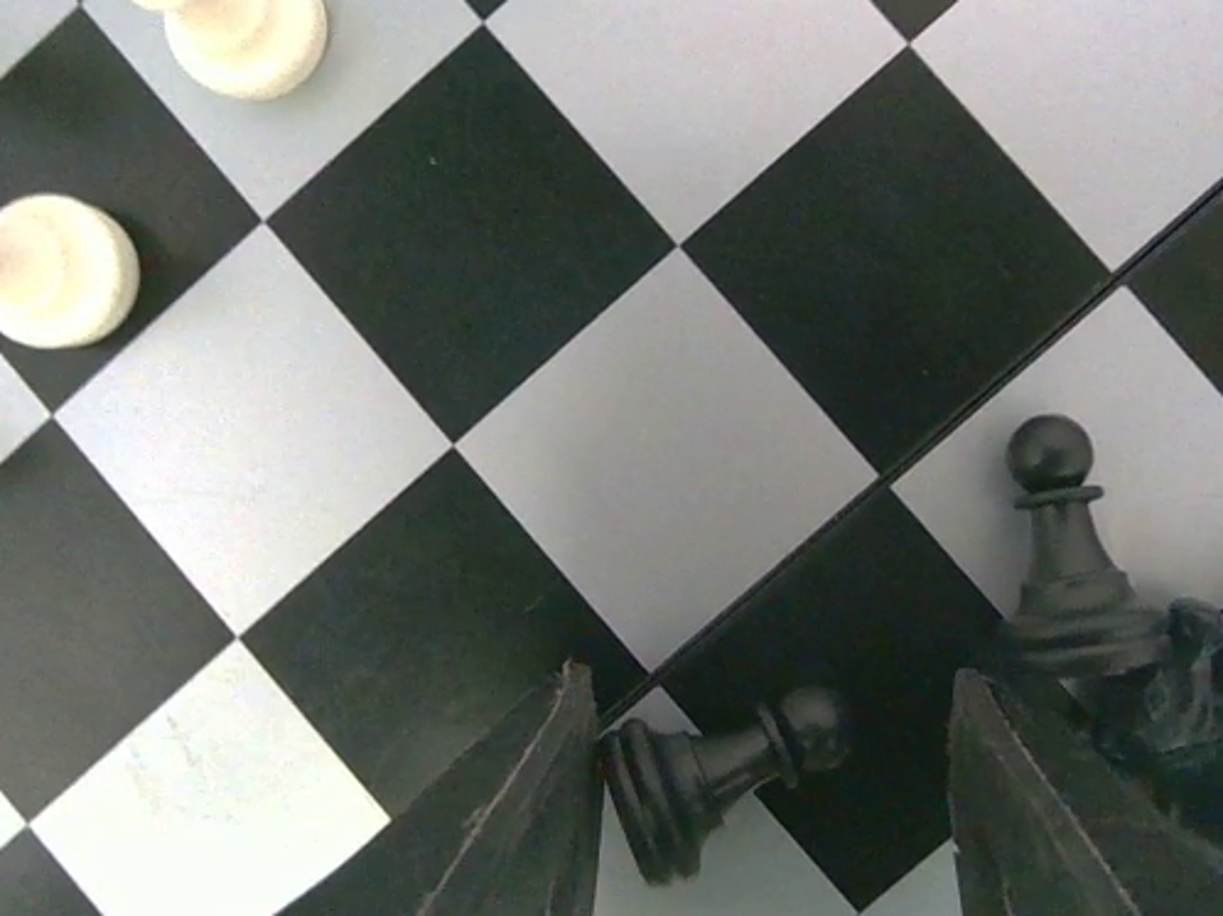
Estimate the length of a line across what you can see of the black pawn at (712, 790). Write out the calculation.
Actual size ≈ 2.2 cm
Endpoints: (618, 808), (835, 767)
Apparent size = √((835 - 618)² + (808 - 767)²) = 221 px
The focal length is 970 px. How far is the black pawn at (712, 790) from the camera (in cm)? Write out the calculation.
Distance from the camera = focal length · actual size / apparent size = 970 · 2.2 / 221 = 9.7 cm
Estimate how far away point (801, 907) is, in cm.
9.9
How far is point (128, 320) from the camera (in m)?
0.10
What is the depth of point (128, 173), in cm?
10.2
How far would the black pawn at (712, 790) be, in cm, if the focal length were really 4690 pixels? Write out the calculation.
Distance from the camera = focal length · actual size / apparent size = 4690 · 2.2 / 221 = 46.7 cm
